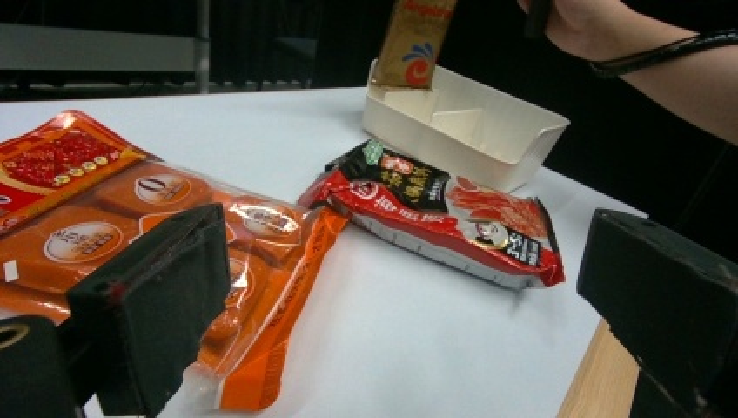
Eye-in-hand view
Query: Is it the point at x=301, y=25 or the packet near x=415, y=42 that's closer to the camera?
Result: The closer one is the packet near x=415, y=42.
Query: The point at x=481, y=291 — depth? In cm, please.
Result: 28.9 centimetres from the camera.
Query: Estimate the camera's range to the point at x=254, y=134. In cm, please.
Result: The point at x=254, y=134 sits about 42.5 centimetres away.
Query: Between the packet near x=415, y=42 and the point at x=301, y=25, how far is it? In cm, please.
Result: roughly 229.8 centimetres
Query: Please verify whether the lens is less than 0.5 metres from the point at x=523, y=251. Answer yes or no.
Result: Yes
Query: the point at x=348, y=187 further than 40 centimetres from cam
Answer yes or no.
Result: No
